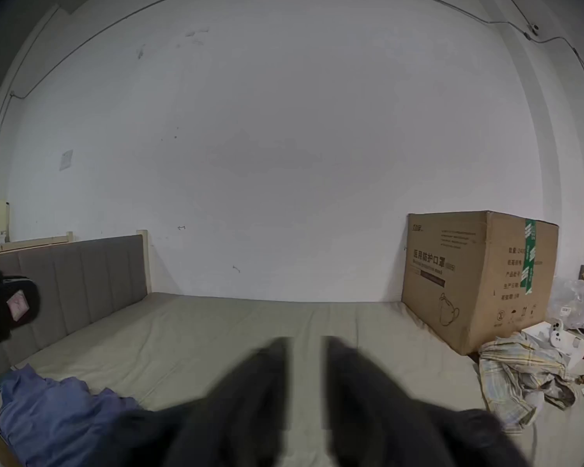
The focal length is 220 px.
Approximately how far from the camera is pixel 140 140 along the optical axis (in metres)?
1.15

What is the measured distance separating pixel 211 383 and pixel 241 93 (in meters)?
1.36

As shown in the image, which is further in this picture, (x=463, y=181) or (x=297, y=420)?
(x=463, y=181)

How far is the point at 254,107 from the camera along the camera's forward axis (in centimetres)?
111.2

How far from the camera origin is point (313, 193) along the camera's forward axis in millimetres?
1122

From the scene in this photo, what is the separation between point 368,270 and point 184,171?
3.807ft

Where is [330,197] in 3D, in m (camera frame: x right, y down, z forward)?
(0.197, -0.186, 1.118)

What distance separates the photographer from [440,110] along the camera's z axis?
1036 millimetres

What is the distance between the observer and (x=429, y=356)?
550mm

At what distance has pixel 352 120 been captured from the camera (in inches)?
42.79

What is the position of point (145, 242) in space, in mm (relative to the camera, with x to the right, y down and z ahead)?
(-881, 42, 1155)

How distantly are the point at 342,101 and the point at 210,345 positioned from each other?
4.327 ft

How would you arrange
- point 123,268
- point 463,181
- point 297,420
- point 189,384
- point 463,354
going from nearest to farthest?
point 297,420 → point 189,384 → point 463,354 → point 123,268 → point 463,181

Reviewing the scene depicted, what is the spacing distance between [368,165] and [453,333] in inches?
35.17

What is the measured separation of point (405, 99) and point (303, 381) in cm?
146.5

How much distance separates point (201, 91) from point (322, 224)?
3.593ft

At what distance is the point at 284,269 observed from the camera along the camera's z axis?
1.15 metres

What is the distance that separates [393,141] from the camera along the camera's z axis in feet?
3.54

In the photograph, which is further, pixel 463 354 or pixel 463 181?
pixel 463 181

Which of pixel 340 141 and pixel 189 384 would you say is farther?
pixel 340 141

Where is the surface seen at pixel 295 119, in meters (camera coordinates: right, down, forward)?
(0.012, -0.619, 1.105)

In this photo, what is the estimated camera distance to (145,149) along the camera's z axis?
114.6cm

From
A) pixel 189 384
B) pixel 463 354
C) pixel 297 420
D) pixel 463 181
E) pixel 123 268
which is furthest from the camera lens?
pixel 463 181
